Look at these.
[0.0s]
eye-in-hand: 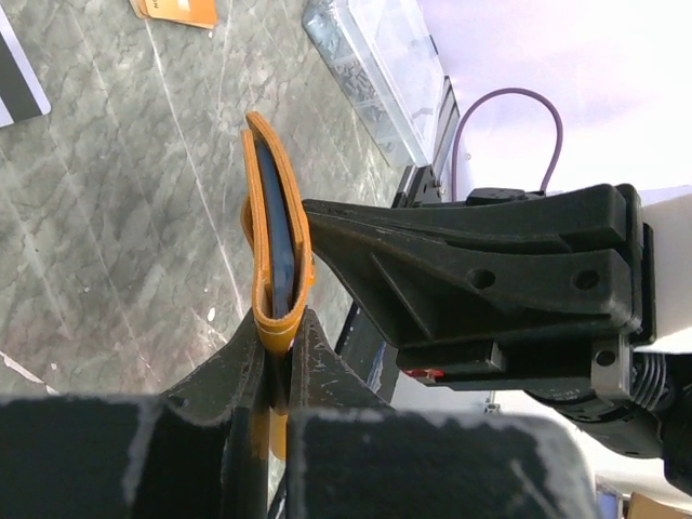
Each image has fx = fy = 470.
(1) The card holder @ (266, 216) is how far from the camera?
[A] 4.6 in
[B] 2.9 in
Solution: [A] 4.6 in
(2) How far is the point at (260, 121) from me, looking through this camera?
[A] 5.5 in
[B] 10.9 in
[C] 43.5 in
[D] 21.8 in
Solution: [A] 5.5 in
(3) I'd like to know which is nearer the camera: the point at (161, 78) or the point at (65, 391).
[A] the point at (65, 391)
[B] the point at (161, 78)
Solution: [A] the point at (65, 391)
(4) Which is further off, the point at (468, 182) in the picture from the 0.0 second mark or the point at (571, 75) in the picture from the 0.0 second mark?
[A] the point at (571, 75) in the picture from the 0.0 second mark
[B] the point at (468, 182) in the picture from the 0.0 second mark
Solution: [B] the point at (468, 182) in the picture from the 0.0 second mark
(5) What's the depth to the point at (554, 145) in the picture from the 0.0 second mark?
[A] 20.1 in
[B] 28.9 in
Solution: [B] 28.9 in
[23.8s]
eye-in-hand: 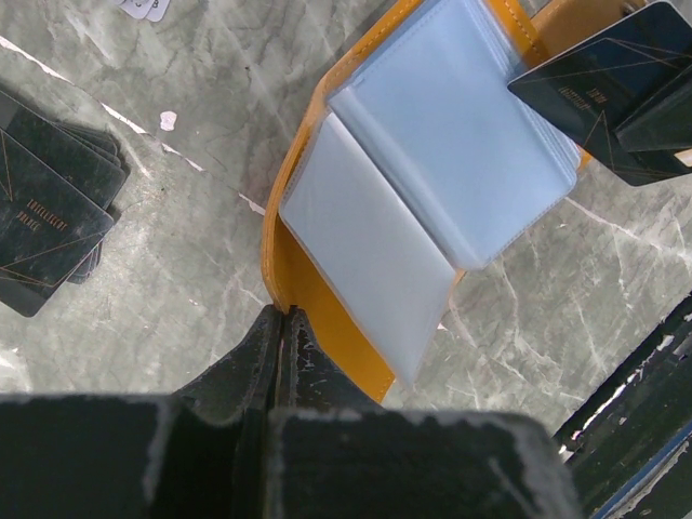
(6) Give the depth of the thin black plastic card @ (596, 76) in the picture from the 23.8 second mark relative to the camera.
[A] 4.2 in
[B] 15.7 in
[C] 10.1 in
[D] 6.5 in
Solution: [D] 6.5 in
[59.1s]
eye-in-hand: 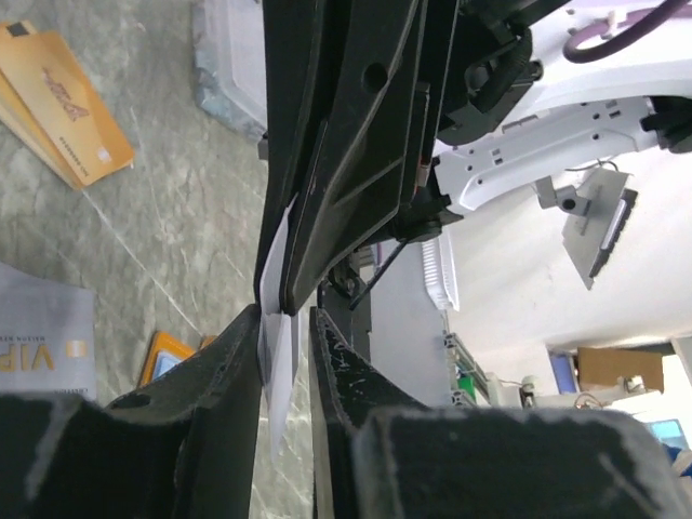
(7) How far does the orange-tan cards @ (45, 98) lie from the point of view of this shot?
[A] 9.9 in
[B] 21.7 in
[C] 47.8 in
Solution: [A] 9.9 in
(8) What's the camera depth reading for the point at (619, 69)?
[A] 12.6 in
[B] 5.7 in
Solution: [A] 12.6 in
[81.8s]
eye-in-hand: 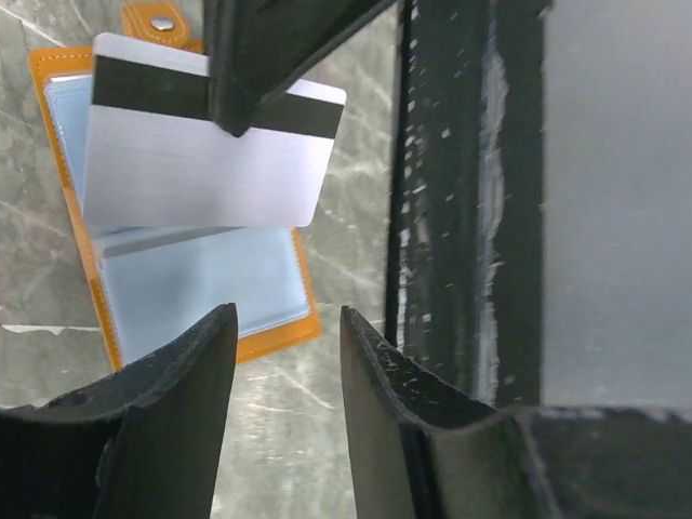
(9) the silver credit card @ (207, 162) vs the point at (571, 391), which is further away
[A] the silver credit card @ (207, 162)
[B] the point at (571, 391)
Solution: [B] the point at (571, 391)
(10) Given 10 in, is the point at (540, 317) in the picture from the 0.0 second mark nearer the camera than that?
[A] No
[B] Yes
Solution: [B] Yes
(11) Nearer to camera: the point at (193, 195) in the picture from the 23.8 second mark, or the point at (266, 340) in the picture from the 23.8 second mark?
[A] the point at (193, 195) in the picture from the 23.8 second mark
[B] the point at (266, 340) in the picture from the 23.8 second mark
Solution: [B] the point at (266, 340) in the picture from the 23.8 second mark
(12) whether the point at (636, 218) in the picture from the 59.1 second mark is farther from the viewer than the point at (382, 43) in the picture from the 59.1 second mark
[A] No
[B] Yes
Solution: [B] Yes
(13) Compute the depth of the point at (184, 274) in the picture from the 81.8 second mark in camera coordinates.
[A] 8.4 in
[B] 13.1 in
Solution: [A] 8.4 in
